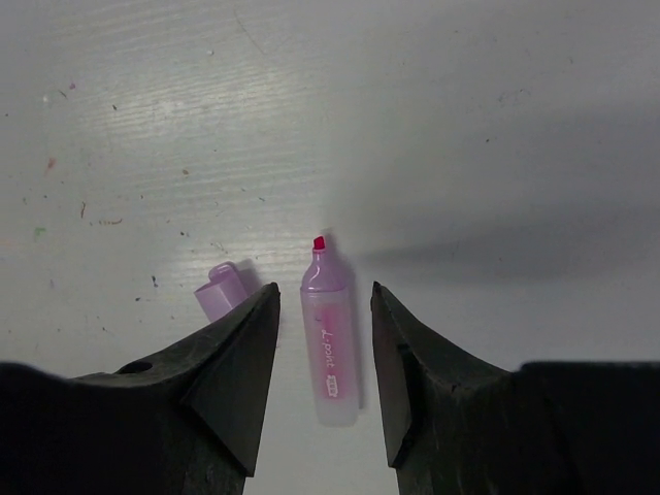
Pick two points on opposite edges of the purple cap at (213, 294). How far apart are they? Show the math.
Physical span ≈ 2.3 cm
Edges: (199, 303), (239, 280)
Span in the image = sqrt((239 - 199)^2 + (303 - 280)^2) = 46 px
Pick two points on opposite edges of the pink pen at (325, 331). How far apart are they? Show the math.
Physical span ≈ 2.4 cm
Edges: (305, 334), (350, 329)
Span in the image = sqrt((350 - 305)^2 + (334 - 329)^2) = 45 px
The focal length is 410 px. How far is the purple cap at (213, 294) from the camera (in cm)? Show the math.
Distance = focal length * physical span / span in the image = 410 * 2.3 / 46 = 20.5 cm
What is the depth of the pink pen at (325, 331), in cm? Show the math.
Distance = focal length * physical span / span in the image = 410 * 2.4 / 45 = 21.9 cm
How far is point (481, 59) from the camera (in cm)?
16.8
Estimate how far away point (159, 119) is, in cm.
19.3
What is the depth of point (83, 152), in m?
0.202
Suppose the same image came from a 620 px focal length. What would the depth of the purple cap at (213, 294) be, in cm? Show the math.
Distance = focal length * physical span / span in the image = 620 * 2.3 / 46 = 31.0 cm
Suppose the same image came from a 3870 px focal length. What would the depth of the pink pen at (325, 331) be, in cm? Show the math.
Distance = focal length * physical span / span in the image = 3870 * 2.4 / 45 = 206.4 cm
